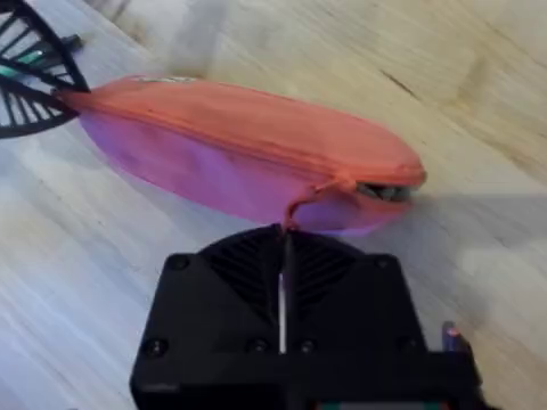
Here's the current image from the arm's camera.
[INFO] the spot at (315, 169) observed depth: 222 millimetres
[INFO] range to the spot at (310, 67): 301 millimetres
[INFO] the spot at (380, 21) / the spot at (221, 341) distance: 259 millimetres
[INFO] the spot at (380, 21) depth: 292 millimetres
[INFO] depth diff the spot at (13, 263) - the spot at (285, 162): 123 millimetres
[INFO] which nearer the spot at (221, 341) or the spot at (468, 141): the spot at (221, 341)
